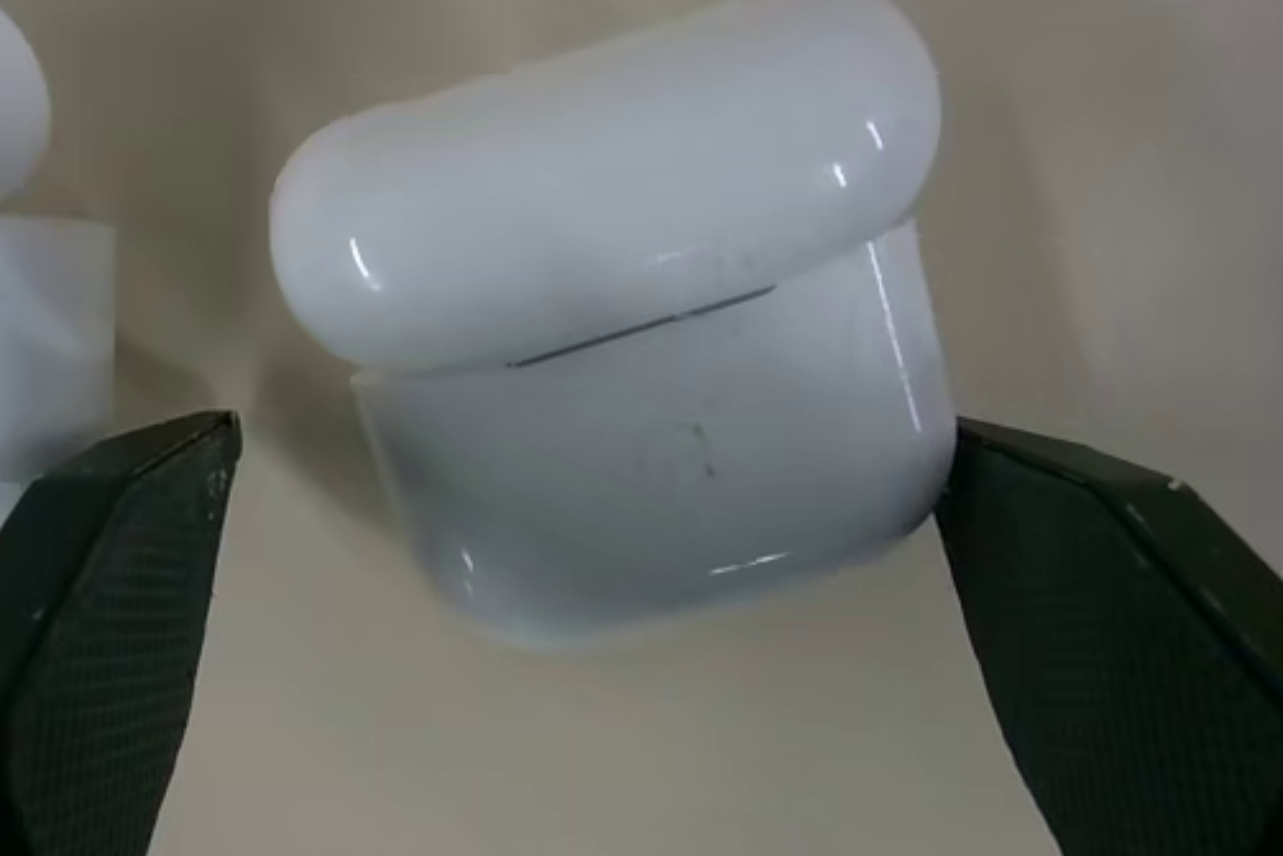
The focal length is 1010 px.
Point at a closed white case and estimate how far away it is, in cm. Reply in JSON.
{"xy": [627, 313], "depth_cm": 8.1}
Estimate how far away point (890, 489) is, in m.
0.087
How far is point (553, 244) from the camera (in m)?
0.077
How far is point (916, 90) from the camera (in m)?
0.077
